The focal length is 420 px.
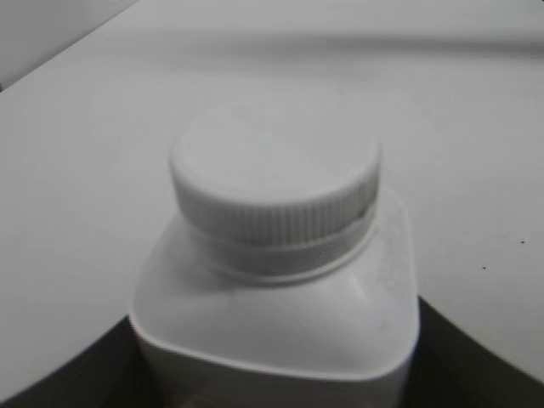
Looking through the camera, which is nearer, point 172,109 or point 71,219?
point 71,219

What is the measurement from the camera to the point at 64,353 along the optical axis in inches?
6.46

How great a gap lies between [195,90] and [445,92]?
188 mm

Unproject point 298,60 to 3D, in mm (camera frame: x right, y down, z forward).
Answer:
(23, -112, 361)

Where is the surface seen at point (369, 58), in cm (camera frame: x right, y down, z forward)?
(8.3, -11.2, 35.7)

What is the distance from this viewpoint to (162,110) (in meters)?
0.307

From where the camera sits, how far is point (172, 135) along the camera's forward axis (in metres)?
0.280

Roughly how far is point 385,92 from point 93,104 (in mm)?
219

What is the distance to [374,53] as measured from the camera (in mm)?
364

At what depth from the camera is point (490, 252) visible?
19.2 centimetres

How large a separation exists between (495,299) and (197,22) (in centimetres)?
39.2

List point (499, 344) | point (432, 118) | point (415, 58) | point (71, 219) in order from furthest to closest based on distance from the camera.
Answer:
point (415, 58), point (432, 118), point (71, 219), point (499, 344)

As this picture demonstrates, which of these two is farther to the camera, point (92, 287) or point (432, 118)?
point (432, 118)

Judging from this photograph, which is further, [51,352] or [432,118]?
[432,118]

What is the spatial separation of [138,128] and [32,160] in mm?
67

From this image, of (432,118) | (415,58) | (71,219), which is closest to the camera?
(71,219)

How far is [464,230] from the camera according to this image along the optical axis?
20.3 centimetres

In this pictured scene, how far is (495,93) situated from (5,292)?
32.3 centimetres

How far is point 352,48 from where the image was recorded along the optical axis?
376mm

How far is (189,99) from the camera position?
31.7 centimetres

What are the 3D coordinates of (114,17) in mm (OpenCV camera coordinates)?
(-176, -193, 471)

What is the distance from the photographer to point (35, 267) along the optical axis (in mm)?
199

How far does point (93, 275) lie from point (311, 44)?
0.935 feet
